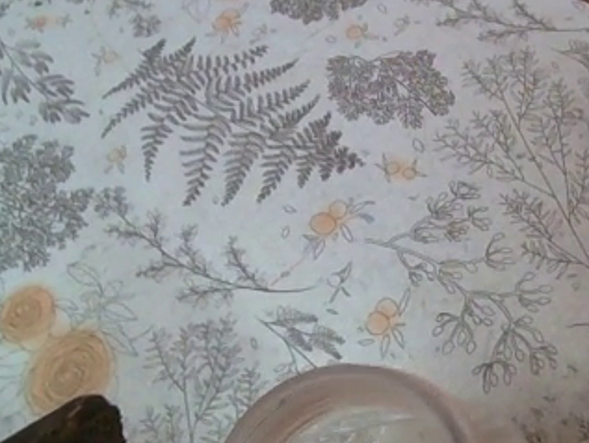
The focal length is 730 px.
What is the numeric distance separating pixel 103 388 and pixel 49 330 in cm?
4.3

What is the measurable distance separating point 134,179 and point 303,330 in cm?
12.8

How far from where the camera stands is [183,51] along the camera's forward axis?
0.427m

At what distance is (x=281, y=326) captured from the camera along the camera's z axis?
0.326 metres

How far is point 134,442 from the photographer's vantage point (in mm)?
318

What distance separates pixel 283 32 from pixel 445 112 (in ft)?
0.370

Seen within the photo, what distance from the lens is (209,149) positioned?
1.265 feet

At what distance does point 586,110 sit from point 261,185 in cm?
16.6

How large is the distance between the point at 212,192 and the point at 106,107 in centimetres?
9.2

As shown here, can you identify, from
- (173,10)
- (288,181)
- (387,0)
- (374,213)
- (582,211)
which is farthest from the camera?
(173,10)

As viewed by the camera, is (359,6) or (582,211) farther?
(359,6)

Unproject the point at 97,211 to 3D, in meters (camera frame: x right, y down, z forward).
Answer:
(-0.097, -0.006, 0.384)

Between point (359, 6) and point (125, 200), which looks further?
point (359, 6)

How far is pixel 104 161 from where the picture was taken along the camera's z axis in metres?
0.399

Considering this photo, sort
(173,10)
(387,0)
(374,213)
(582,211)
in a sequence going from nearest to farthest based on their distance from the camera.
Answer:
1. (582,211)
2. (374,213)
3. (387,0)
4. (173,10)

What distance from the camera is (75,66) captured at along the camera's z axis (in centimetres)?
44.2

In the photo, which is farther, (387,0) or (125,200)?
(387,0)

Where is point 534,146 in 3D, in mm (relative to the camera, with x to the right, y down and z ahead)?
(116, -36, 337)

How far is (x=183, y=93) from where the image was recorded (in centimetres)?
41.0

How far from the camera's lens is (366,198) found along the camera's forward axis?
1.138 feet

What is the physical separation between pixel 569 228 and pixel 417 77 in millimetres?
118

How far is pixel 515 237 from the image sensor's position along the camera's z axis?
1.038 ft

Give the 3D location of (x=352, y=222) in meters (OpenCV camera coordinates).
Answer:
(0.028, 0.000, 0.343)
